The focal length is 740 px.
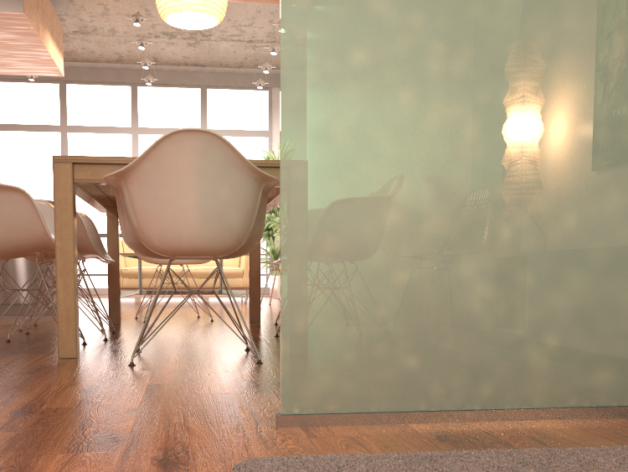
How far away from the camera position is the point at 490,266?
173 cm

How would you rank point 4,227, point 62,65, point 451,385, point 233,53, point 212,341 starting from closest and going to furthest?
point 451,385 → point 4,227 → point 212,341 → point 62,65 → point 233,53

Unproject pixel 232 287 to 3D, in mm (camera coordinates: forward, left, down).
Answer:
(9450, 1047, 665)

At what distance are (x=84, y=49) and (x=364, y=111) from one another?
9.61 m

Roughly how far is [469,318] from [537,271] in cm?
20

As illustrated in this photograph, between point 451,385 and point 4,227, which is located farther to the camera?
point 4,227

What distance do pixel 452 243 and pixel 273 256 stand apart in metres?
8.83

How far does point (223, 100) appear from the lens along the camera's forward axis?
37.4 feet

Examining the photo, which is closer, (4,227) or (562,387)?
(562,387)

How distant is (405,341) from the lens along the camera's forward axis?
169cm

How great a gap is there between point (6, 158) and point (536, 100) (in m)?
10.4

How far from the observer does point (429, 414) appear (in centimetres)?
168

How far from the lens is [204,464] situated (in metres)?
1.30

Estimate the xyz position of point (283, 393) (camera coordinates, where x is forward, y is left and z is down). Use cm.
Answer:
(164, 7, 35)

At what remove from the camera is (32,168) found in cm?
1088

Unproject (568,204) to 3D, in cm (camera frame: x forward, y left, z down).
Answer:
(177, -59, -7)

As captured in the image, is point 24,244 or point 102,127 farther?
point 102,127

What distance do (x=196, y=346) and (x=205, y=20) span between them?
209 cm

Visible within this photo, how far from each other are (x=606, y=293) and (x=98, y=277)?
9990 mm

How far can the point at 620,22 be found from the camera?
71.4 inches

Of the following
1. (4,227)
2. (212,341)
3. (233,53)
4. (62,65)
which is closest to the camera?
(4,227)

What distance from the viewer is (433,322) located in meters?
1.70

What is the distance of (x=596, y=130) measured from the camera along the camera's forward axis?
5.88 ft
